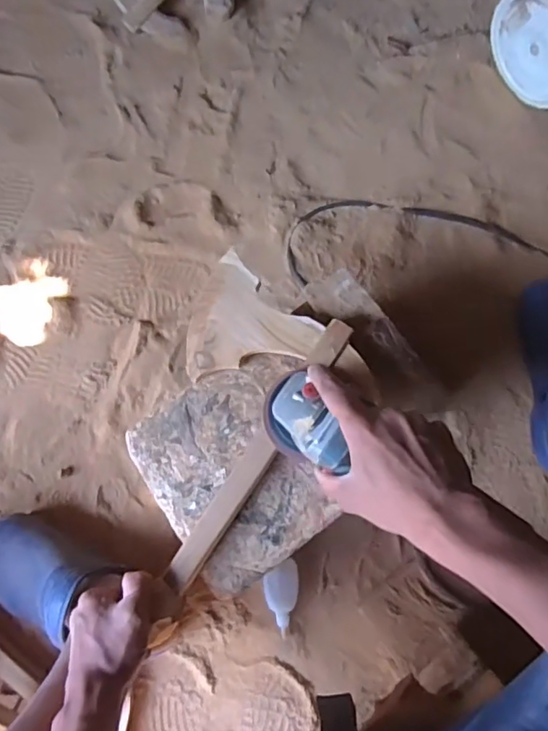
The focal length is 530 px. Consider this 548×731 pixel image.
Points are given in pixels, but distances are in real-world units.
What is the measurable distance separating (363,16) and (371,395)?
2.265 ft

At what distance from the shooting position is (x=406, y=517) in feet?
1.285

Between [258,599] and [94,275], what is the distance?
1.676ft

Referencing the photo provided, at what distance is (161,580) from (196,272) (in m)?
0.440

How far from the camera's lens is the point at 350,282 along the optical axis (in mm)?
619

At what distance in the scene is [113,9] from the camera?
34.21 inches

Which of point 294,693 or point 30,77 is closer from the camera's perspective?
point 294,693

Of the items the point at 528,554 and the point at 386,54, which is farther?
the point at 386,54

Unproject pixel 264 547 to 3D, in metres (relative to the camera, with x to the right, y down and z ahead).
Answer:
(-0.009, 0.190, 0.573)

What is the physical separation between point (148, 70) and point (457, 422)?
731mm

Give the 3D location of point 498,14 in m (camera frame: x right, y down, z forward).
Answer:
(0.343, -0.536, 0.782)

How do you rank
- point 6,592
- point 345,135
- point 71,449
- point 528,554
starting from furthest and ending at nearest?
point 345,135, point 71,449, point 6,592, point 528,554

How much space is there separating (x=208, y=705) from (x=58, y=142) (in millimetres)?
834

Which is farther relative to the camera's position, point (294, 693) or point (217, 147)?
point (217, 147)

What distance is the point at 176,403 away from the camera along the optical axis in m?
0.608

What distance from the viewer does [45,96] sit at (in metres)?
0.859

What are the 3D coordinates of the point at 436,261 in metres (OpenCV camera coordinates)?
(0.247, -0.159, 0.801)

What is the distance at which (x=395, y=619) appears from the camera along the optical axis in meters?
0.692

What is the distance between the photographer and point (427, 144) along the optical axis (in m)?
0.824

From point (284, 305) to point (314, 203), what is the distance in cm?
17.0

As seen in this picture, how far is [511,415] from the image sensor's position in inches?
29.85

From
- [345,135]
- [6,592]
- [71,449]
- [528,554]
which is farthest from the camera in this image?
[345,135]

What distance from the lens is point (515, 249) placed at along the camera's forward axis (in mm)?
791
